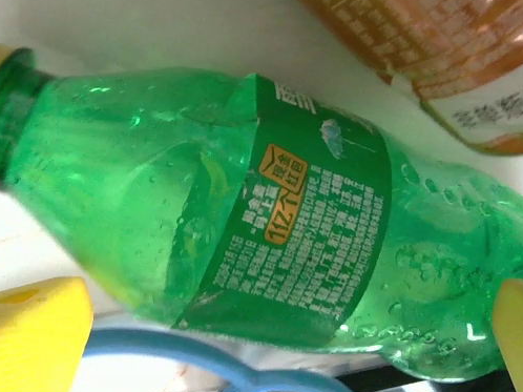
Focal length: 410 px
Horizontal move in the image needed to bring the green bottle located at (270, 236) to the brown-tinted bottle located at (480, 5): right.
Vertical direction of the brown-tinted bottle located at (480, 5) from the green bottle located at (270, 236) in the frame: up
